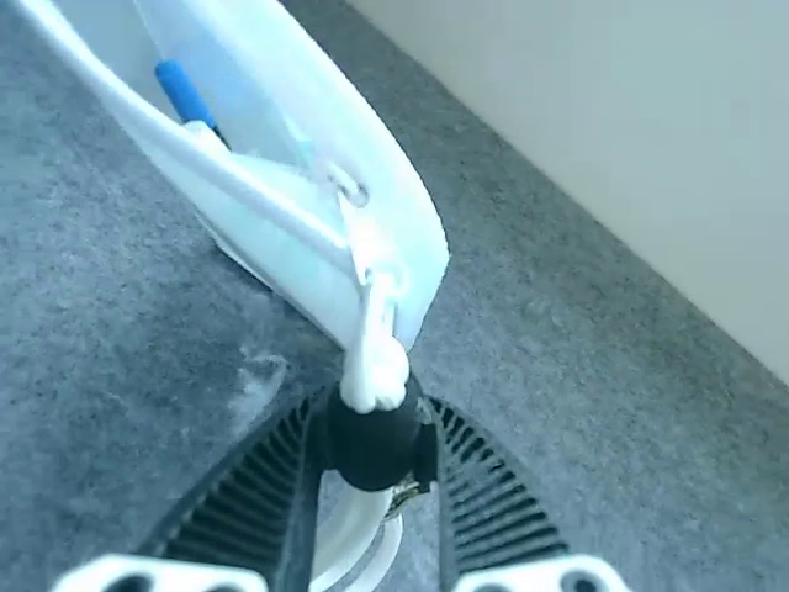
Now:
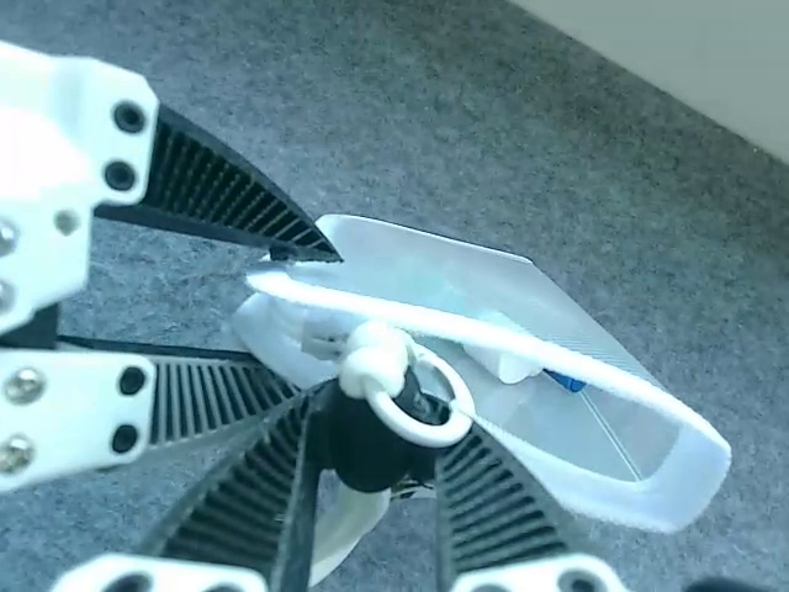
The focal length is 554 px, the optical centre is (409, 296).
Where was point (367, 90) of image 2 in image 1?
[457, 278]
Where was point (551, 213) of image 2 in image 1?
[630, 466]
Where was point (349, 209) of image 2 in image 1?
hidden
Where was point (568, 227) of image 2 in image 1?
[648, 488]
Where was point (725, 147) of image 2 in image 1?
out of view
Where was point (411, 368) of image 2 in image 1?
on the gripper
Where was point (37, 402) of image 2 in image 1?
out of view
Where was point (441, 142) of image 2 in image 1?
[523, 352]
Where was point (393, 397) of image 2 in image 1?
moved
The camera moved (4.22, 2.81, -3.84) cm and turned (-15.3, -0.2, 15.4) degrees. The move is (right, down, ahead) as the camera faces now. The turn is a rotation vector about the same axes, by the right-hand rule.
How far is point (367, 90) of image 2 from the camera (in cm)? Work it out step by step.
Match in image 1: (457, 278)
Lens distortion: small
Without the rotation = (457, 278) rotated by (15.3, 0.2, -15.4) degrees = (434, 113)
Parallax in x = 434 - 367 = 67 px
Pixels from centre = 434 - 409 = 25 px
Depth = (focal length * move right - pixels from centre * move ahead) / parallax = (554 * 4.22 - 25 * (-3.84)) / 67 = (2337.88 - (-96)) / 67 = 2433.88 / 67 = 36.3 cm
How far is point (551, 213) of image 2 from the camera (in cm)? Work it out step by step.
Match in image 1: (630, 466)
Lens distortion: small
Without the rotation = (630, 466) rotated by (15.3, 0.2, -15.4) degrees = (642, 253)
Parallax in x = 642 - 551 = 91 px
Pixels from centre = 642 - 409 = 233 px
Depth = (focal length * move right - pixels from centre * move ahead) / parallax = (554 * 4.22 - 233 * (-3.84)) / 91 = (2337.88 - (-894.72)) / 91 = 3232.6 / 91 = 35.5 cm
